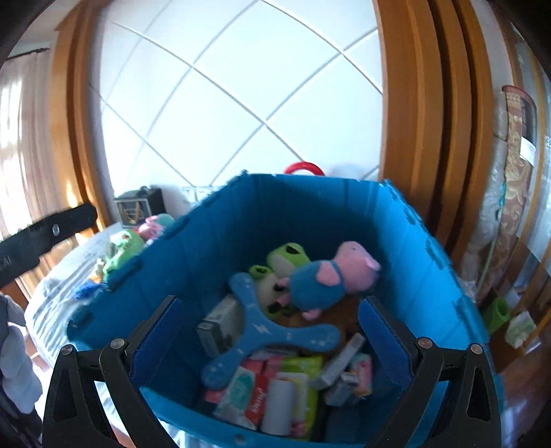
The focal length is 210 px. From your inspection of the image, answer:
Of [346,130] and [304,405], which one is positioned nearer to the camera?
[304,405]

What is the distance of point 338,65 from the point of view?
506 mm

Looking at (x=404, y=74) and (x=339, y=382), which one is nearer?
(x=339, y=382)

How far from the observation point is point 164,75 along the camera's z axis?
0.63 m

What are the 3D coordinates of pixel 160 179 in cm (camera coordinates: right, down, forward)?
(-52.9, -24.7, 86.2)

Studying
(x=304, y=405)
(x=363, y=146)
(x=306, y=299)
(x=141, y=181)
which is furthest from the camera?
(x=141, y=181)

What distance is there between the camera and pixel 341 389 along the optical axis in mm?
243

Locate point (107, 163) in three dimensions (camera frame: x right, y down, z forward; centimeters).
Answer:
(-87.5, -36.2, 81.3)

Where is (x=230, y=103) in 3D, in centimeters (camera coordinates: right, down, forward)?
(-17.0, -50.0, 70.3)

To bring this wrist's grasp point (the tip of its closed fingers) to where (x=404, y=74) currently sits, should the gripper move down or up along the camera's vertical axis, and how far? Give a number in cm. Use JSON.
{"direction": "up", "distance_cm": 50.6}

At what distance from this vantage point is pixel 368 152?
0.59 m

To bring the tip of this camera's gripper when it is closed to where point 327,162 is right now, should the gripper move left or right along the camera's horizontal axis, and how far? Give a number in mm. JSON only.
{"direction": "right", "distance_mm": 176}

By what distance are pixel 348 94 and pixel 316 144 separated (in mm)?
209

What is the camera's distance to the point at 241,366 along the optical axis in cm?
30.4

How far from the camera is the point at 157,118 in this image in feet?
2.38

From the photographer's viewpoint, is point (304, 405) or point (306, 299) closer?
point (304, 405)

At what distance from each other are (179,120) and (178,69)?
243 millimetres

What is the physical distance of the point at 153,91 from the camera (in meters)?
0.66

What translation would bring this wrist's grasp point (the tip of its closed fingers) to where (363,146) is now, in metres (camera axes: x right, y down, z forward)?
(0.279, -0.307, 0.461)

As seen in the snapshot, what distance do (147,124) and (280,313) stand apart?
0.93 meters

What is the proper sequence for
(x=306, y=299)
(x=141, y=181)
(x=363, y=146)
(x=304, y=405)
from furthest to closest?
1. (x=141, y=181)
2. (x=363, y=146)
3. (x=306, y=299)
4. (x=304, y=405)

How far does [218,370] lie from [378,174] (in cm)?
67.0

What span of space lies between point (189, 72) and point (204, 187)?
52.0cm

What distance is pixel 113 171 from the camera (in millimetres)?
835

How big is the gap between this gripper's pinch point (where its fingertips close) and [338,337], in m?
0.26

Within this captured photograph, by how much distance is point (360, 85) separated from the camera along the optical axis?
0.51 m

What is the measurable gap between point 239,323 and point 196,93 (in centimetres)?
83.5
